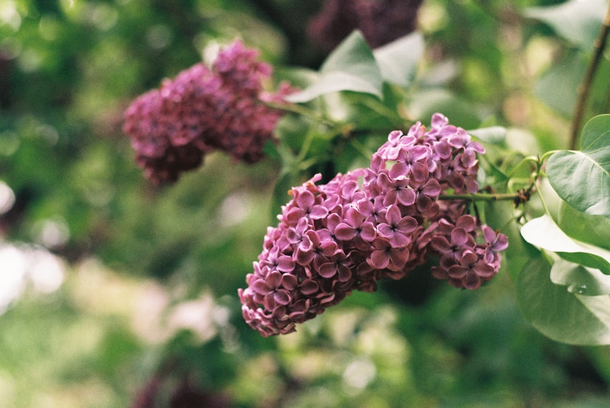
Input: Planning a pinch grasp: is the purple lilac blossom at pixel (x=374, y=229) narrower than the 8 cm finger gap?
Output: yep
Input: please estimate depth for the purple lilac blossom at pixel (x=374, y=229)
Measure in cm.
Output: around 37.0 cm
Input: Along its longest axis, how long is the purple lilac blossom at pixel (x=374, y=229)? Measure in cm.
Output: around 14.0 cm
